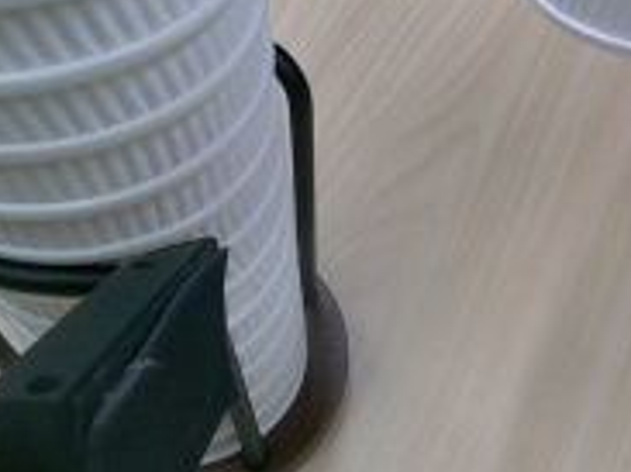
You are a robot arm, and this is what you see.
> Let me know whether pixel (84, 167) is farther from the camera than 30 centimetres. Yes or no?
no
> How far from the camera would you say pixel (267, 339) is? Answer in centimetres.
21.6
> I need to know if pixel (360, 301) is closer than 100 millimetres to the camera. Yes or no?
no
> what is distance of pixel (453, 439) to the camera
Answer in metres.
0.264
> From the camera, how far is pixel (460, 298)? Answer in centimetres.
29.9
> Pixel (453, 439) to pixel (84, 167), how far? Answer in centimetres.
17.8
